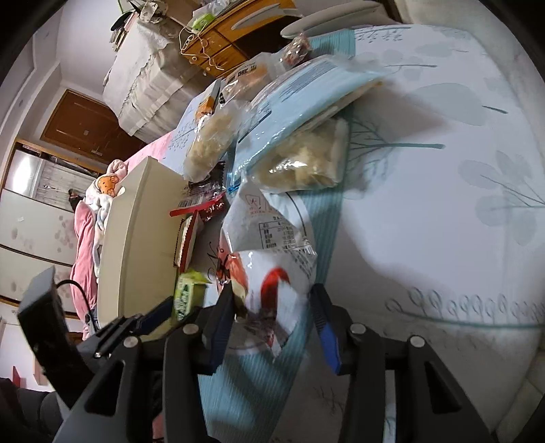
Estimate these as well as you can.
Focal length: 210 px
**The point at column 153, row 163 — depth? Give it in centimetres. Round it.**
About 23 cm.

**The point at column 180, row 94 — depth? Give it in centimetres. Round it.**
About 115 cm.

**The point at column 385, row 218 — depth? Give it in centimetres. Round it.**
About 14 cm.

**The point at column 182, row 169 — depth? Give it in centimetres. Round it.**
About 35 cm.

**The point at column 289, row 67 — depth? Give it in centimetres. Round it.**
About 22 cm.

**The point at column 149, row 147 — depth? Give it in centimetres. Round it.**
About 103 cm.

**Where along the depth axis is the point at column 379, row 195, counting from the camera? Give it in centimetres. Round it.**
About 14 cm.

